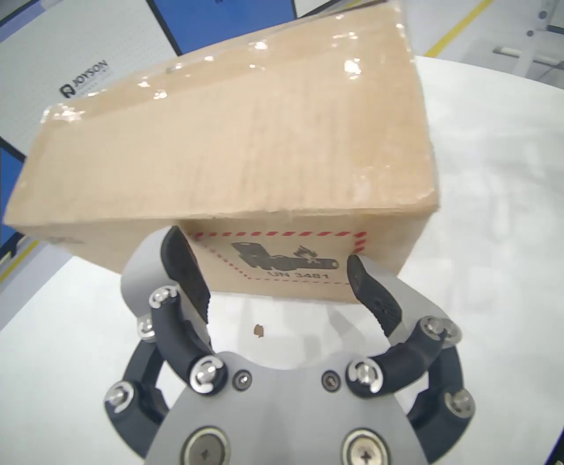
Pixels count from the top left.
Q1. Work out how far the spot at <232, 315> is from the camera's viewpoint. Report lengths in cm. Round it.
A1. 24 cm

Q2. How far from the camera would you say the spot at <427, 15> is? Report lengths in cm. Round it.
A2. 203 cm

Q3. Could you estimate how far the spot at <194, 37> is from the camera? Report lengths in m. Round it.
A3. 1.81 m

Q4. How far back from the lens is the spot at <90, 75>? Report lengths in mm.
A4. 1478 mm

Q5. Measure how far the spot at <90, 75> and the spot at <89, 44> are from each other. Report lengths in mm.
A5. 213 mm

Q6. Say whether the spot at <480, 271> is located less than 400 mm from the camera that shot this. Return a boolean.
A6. true

